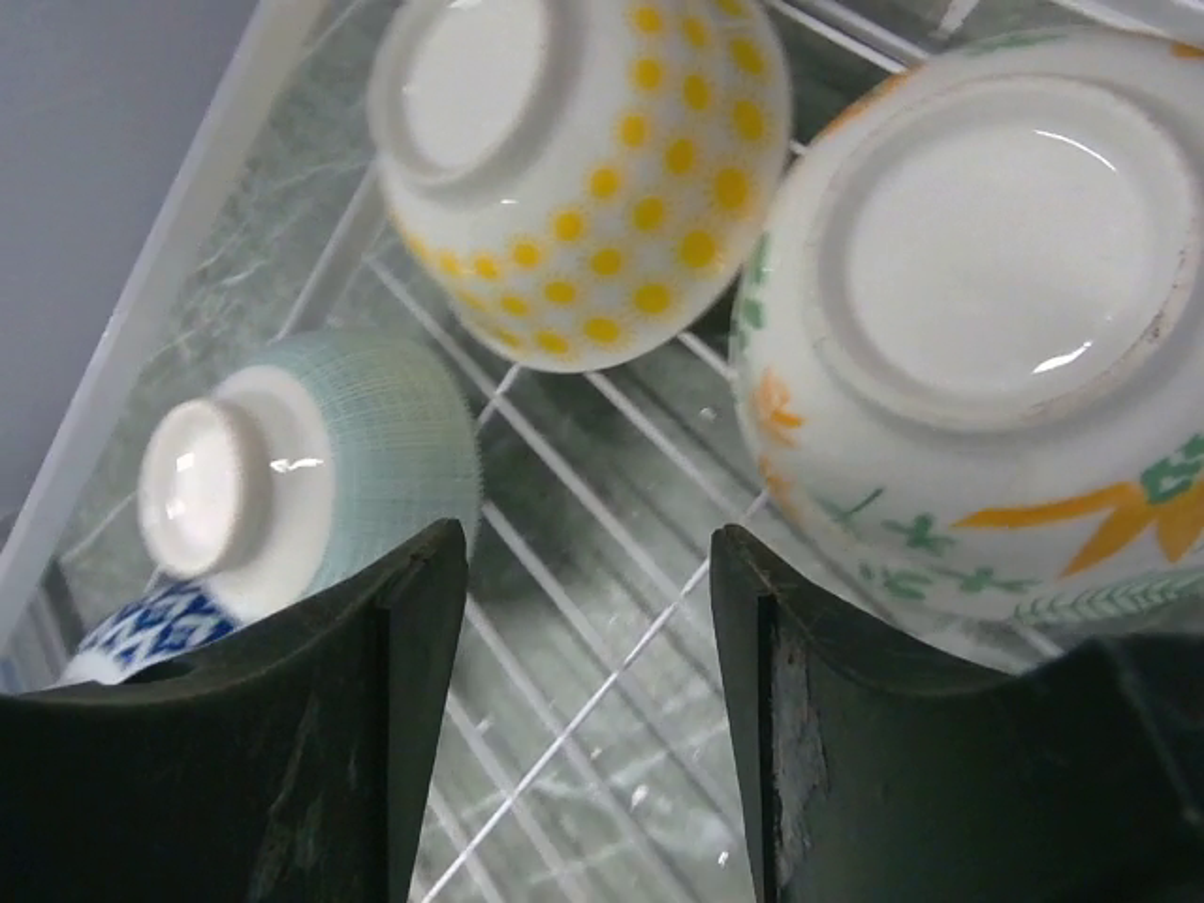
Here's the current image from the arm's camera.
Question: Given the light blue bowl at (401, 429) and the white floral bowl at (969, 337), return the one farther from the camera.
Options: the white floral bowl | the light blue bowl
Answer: the light blue bowl

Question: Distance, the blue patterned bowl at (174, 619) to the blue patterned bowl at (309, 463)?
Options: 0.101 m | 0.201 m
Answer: 0.101 m

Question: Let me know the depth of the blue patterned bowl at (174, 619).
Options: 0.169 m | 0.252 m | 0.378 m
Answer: 0.252 m

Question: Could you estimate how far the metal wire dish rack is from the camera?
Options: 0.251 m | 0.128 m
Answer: 0.251 m

